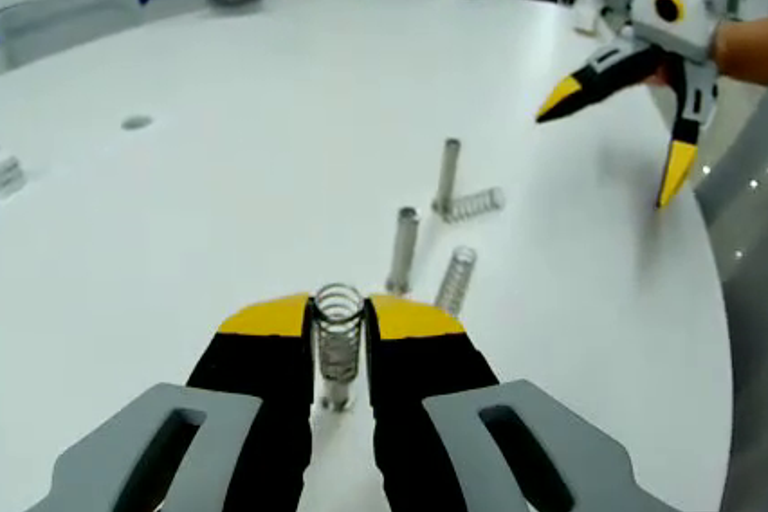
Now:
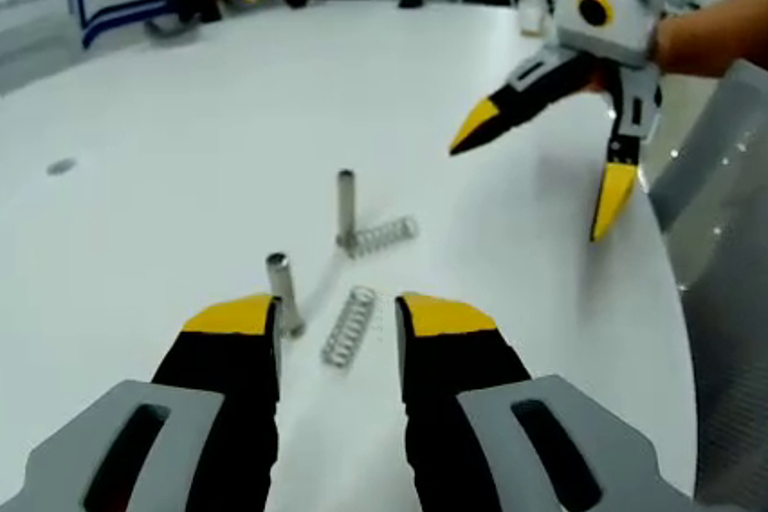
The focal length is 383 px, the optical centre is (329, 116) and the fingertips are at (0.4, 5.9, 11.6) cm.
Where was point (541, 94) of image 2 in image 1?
[614, 79]
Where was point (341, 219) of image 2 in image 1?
[441, 184]
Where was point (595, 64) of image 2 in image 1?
[662, 57]
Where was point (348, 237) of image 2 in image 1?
[445, 202]
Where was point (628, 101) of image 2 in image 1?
[690, 91]
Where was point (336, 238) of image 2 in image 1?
[432, 203]
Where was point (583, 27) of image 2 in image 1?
[657, 22]
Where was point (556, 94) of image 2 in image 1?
[627, 88]
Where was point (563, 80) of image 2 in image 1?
[633, 68]
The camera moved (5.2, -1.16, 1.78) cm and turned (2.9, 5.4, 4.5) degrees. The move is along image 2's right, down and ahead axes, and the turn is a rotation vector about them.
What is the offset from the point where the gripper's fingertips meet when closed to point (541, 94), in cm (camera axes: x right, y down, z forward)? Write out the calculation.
In image 1: (614, 79)
Lens distortion: too large to triangulate
Estimated depth ≈ 25.3 cm
Right of the camera ≈ 15.8 cm
Down from the camera ≈ -1.6 cm
Offset = (right, down, depth) - fingertips = (15.8, -1.6, 25.3) - (0.4, 5.9, 11.6) = (15.4, -7.5, 13.7) cm
If I closed now, would that point be between the fingertips? no
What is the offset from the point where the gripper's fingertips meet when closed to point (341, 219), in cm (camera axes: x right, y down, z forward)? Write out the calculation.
In image 1: (441, 184)
Lens distortion: too large to triangulate
Estimated depth ≈ 25.1 cm
Right of the camera ≈ 0.8 cm
Down from the camera ≈ 6.9 cm
Offset = (right, down, depth) - fingertips = (0.8, 6.9, 25.1) - (0.4, 5.9, 11.6) = (0.4, 1.0, 13.5) cm
If I closed now, would that point be between the fingertips? no
